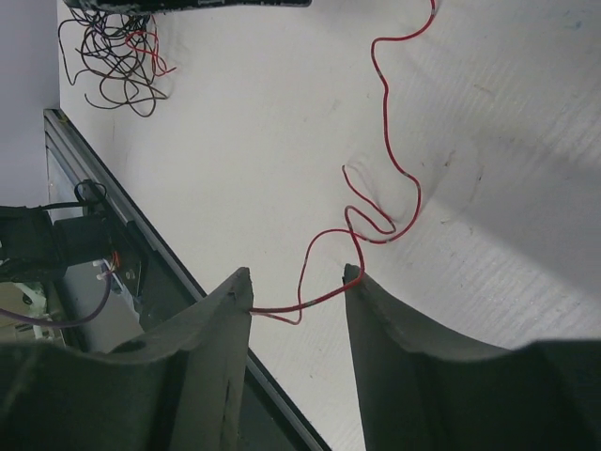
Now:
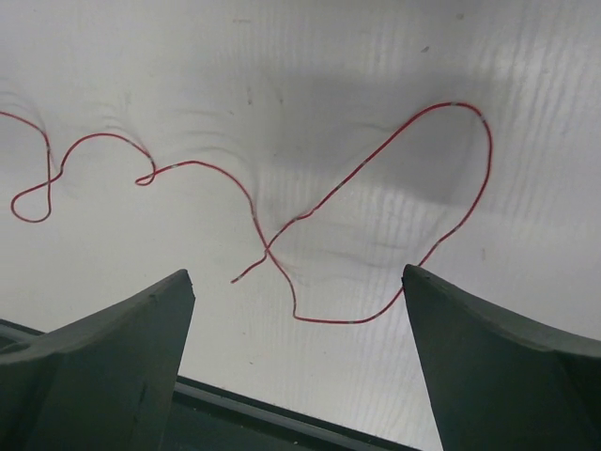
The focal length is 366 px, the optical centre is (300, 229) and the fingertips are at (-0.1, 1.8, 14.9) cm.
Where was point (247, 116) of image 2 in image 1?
[437, 175]
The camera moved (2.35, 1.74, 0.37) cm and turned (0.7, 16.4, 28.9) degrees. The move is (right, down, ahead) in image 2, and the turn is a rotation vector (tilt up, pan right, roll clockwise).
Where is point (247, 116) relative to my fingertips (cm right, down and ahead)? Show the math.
Same point in image 1: (437, 175)
Lens distortion: small
Corrected for the turn = (437, 175) rotated by (-0.7, -16.4, -28.9) degrees = (291, 151)
Parallax in x = 291 - 247 = 44 px
Pixels from centre = 291 - 300 = -9 px
Depth = (focal length * move right - pixels from centre * move ahead) / parallax = (366 * 2.35 - (-9) * 0.37) / 44 = (860.1 - (-3.33)) / 44 = 863.43 / 44 = 19.6 cm
Right of the camera = (x - centre x) * depth / focal length = (247 - 300) * 19.6 / 366 = -2.8 cm
Down from the camera = (y - centre y) * depth / focal length = (116 - 229) * 19.6 / 366 = -6.1 cm
Offset = (right, down, depth) - fingertips = (-2.8, -6.1, 19.6) - (-0.1, 1.8, 14.9) = (-2.7, -7.9, 4.7) cm
Between the fingers? no
